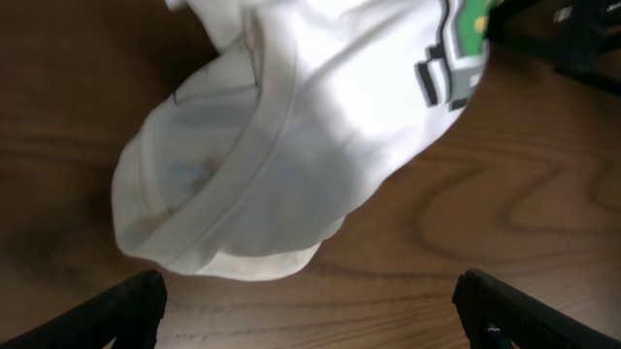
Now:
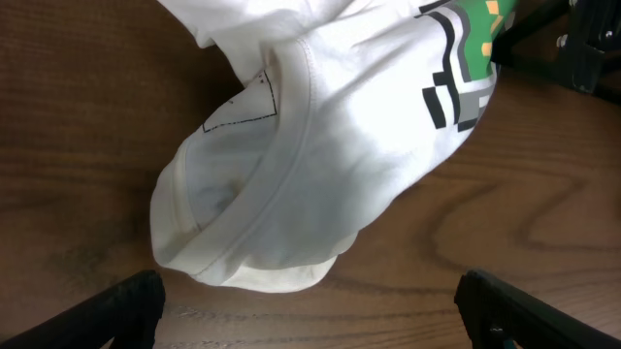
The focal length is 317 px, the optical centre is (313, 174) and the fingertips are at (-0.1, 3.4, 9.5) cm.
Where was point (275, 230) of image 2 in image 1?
[256, 214]
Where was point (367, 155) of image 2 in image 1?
[356, 133]
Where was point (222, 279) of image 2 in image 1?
[197, 267]
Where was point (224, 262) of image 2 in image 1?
[199, 249]
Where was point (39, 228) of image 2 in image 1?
out of view
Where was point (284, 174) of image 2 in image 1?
[267, 151]
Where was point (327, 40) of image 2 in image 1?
[314, 5]
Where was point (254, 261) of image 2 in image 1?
[233, 247]
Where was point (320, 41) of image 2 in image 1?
[306, 6]
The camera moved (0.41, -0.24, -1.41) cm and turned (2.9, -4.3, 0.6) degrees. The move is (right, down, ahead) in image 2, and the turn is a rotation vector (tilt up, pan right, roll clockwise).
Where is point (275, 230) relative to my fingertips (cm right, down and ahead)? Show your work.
Same point in image 1: (256, 214)
Lens distortion: small
Corrected for the turn = (256, 214) rotated by (-2.9, 4.3, -0.6) degrees = (280, 230)
Shift in x = 280 - 275 = 5 px, too small to triangulate
Depth by eye ≈ 14.7 cm
Right of the camera = (x - centre x) · depth / focal length = (275 - 313) · 14.7 / 317 = -1.8 cm
Down from the camera = (y - centre y) · depth / focal length = (230 - 174) · 14.7 / 317 = 2.6 cm
From the fingertips = (right, down, depth) - fingertips = (-1.8, 2.6, 14.7) - (-0.1, 3.4, 9.5) = (-1.7, -0.8, 5.2) cm
Between the fingers? no
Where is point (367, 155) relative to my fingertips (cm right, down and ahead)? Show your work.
Same point in image 1: (356, 133)
Lens distortion: small
Corrected for the turn = (356, 133) rotated by (-2.9, 4.3, -0.6) degrees = (380, 148)
Shift in x = 380 - 367 = 13 px
Pixels from centre = 380 - 313 = 67 px
Depth = (focal length · move right - pixels from centre · move ahead) / shift = (317 · 0.41 - 67 · (-1.41)) / 13 = (129.97 - (-94.47)) / 13 = 224.44 / 13 = 17.3 cm
Right of the camera = (x - centre x) · depth / focal length = (367 - 313) · 17.3 / 317 = 2.9 cm
Down from the camera = (y - centre y) · depth / focal length = (155 - 174) · 17.3 / 317 = -1.0 cm
From the fingertips = (right, down, depth) - fingertips = (2.9, -1.0, 17.3) - (-0.1, 3.4, 9.5) = (3.0, -4.4, 7.8) cm
Between the fingers? no
